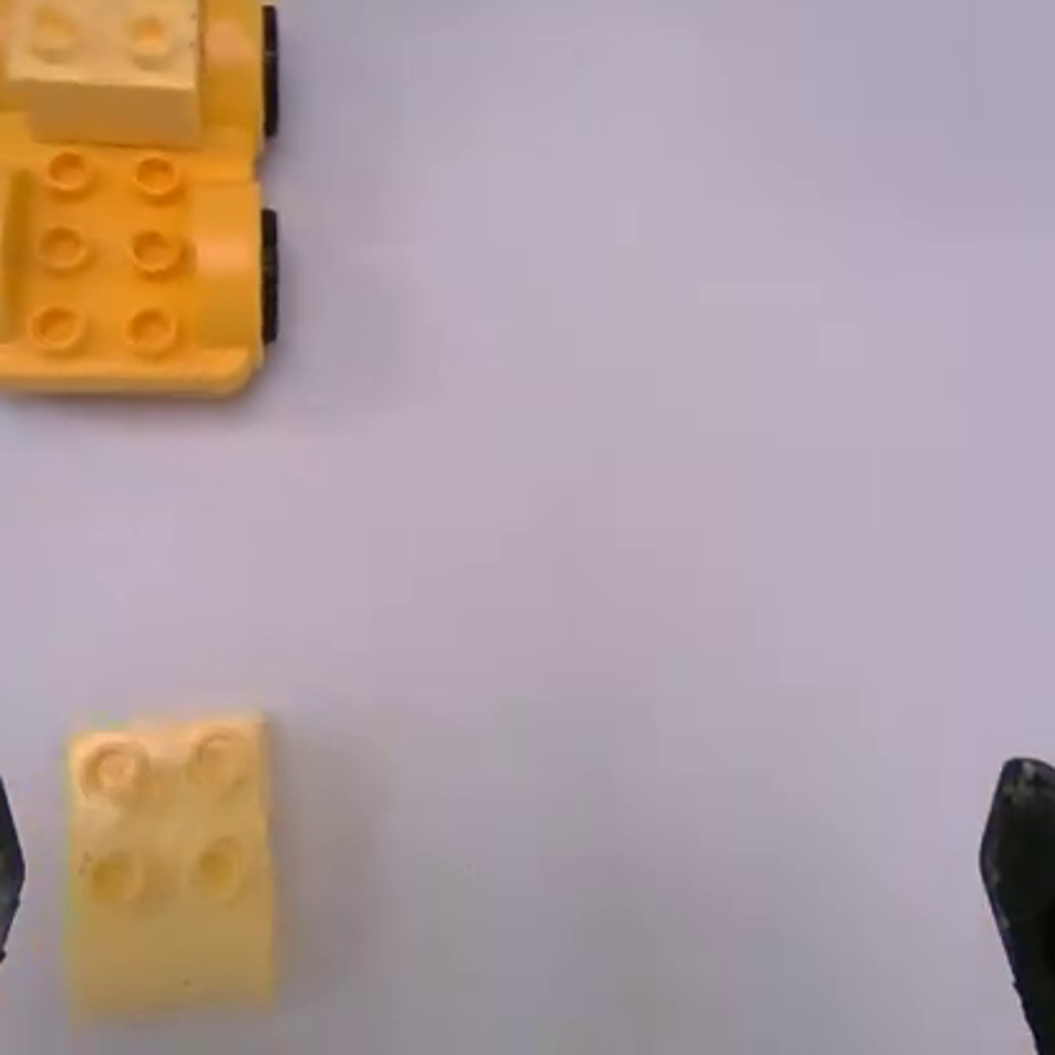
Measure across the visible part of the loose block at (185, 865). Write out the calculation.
Actual size ≈ 3.2 cm
Endpoints: (68, 870), (274, 862)
Size in pixels = √((274 − 68)² + (870 − 862)²) = 206 px
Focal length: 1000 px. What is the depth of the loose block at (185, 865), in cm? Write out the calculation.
Depth = focal length × actual size / size in pixels = 1000 × 3.2 / 206 = 15.5 cm
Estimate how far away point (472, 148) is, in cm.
23.2
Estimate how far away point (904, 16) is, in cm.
27.3
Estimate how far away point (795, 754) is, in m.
0.207
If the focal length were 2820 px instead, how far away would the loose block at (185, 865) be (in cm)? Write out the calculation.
Depth = focal length × actual size / size in pixels = 2820 × 3.2 / 206 = 43.8 cm
